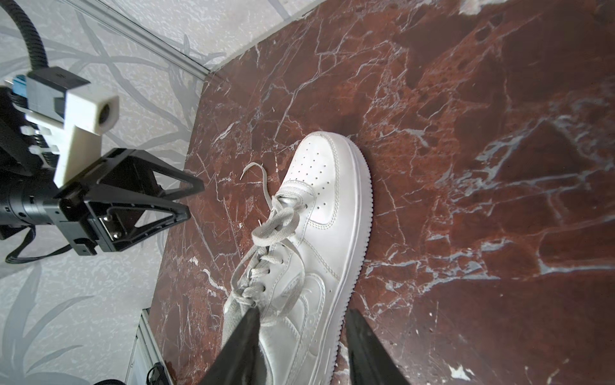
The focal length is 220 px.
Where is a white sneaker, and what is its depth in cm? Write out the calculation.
Location: (306, 254)
Endpoints: (248, 251), (360, 267)
Span in the image = sqrt((360 - 248)^2 + (267 - 251)^2) = 113 px
Real span: about 11.2 cm
Distance from the camera = focal length * real span / span in the image = 220 * 11.2 / 113 = 21.8 cm
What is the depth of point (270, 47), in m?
0.434
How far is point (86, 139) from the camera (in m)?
0.192
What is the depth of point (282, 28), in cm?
41.6
